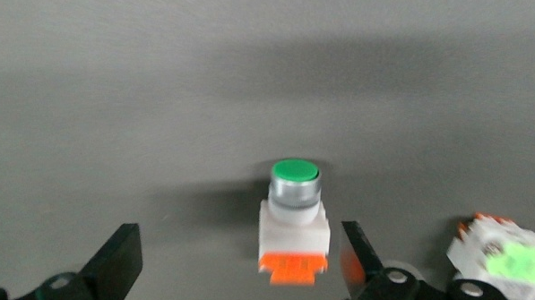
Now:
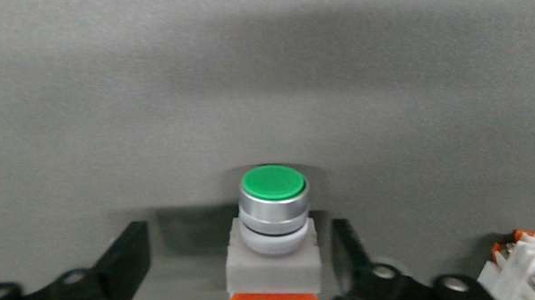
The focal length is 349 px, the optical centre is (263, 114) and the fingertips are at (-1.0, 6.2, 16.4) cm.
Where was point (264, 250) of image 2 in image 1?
[287, 220]
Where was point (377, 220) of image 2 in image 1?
[371, 204]
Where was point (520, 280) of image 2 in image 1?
[477, 249]
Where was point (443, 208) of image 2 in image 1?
[421, 195]
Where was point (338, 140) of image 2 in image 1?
[343, 141]
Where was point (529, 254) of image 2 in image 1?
[483, 229]
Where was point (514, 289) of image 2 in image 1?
[473, 256]
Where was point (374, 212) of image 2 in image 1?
[369, 198]
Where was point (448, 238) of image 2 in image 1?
[424, 219]
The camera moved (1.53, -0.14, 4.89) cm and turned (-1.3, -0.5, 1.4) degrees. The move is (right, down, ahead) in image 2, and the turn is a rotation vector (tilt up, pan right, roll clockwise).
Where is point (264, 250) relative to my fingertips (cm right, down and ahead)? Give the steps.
In image 1: (287, 220)
Lens distortion: small
Corrected for the turn = (287, 220) rotated by (1.3, 0.5, -1.4) degrees = (292, 211)
Shift in y = 211 − 250 = -39 px
Pixels from centre = 211 − 114 = 97 px
Depth = (focal length × move down − pixels from centre × move ahead) / shift = (349 × (-0.14) − 97 × 4.89) / (-39) = (-48.86 − 474.33) / (-39) = -523.19 / (-39) = 13.4 cm
Right of the camera = (x − centre x) × depth / focal length = (264 − 263) × 13.4 / 349 = 0.0 cm
Down from the camera = (y − centre y) × depth / focal length = (250 − 114) × 13.4 / 349 = 5.2 cm
Offset = (right, down, depth) − fingertips = (0.0, 5.2, 13.4) − (-1.0, 6.2, 16.4) = (1.0, -1.0, -3.0) cm
Would closing now pinch that exact spot? maybe
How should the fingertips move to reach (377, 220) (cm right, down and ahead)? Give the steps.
In image 1: (371, 204)
Lens distortion: small
Corrected for the turn = (371, 204) rotated by (1.3, 0.5, -1.4) degrees = (376, 193)
Shift in y = 193 − 220 = -27 px
Pixels from centre = 193 − 114 = 79 px
Depth = (focal length × move down − pixels from centre × move ahead) / shift = (349 × (-0.14) − 79 × 4.89) / (-27) = (-48.86 − 386.31) / (-27) = -435.17 / (-27) = 16.1 cm
Right of the camera = (x − centre x) × depth / focal length = (377 − 263) × 16.1 / 349 = 5.3 cm
Down from the camera = (y − centre y) × depth / focal length = (220 − 114) × 16.1 / 349 = 4.9 cm
Offset = (right, down, depth) − fingertips = (5.3, 4.9, 16.1) − (-1.0, 6.2, 16.4) = (6.3, -1.3, -0.3) cm
Would closing now pinch that exact spot? no
